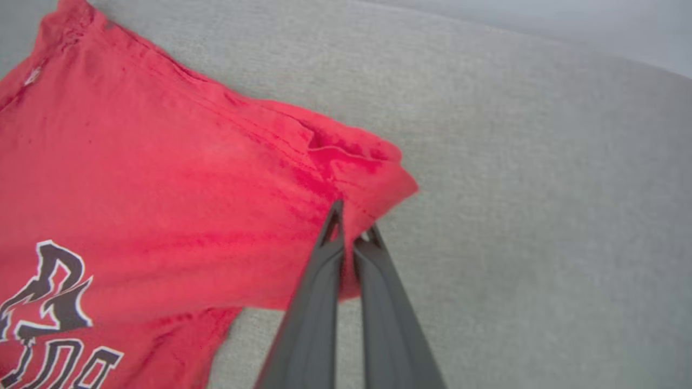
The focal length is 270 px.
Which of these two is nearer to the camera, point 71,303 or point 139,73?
point 71,303

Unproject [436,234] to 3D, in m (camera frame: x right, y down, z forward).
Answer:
(0.065, 0.031, 0.187)

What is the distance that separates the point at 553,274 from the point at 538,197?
0.187 ft

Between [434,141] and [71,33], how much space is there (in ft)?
1.027

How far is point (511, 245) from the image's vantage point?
0.187m

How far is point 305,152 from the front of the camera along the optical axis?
184 mm

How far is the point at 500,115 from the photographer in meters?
0.203

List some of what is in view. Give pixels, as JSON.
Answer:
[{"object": "garment", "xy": [373, 162]}]

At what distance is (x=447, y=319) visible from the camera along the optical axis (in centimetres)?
18.1

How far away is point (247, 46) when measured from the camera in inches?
8.33

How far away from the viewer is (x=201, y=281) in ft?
0.579

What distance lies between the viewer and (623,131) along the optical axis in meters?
0.205

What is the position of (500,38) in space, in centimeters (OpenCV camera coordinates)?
(13.2, -12.9, 21.7)

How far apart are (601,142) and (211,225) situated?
307mm

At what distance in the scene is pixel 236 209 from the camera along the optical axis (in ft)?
0.616

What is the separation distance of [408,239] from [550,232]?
10.6 centimetres

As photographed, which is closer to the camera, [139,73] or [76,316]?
[76,316]
